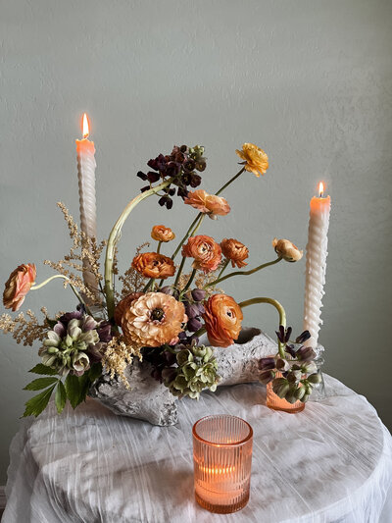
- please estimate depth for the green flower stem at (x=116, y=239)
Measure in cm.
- About 90.4 centimeters.
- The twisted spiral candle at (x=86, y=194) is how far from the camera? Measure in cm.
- Close to 90.8 centimeters.
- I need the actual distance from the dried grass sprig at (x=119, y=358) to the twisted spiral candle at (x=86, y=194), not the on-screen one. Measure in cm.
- I'd say 21.7 centimeters.
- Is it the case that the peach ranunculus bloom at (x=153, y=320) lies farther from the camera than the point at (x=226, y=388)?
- No
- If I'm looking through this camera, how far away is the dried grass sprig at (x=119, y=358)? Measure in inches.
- Somewhere near 31.9 inches.
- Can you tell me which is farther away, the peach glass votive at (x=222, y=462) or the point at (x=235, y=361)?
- I'd go with the point at (x=235, y=361).
